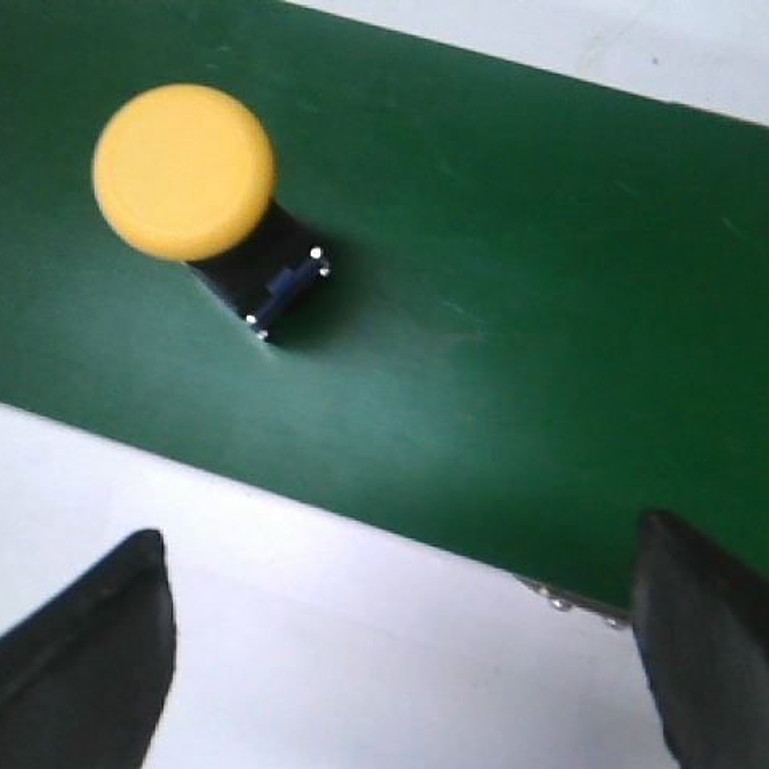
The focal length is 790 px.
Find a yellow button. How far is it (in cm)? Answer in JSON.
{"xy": [183, 159], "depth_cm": 15.7}
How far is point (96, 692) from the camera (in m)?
0.090
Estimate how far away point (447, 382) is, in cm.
23.1
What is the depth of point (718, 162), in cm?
23.9
